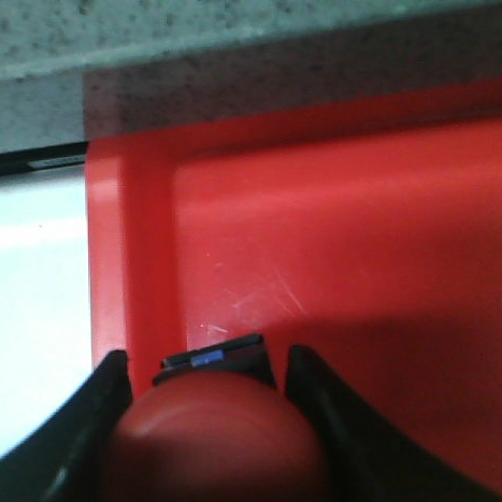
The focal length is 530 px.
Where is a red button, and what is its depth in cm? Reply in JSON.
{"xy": [215, 441], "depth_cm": 8.1}
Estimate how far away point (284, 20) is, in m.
0.112
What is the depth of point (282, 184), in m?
0.199
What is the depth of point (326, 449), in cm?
8.3
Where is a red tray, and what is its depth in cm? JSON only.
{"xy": [350, 235], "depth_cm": 19.3}
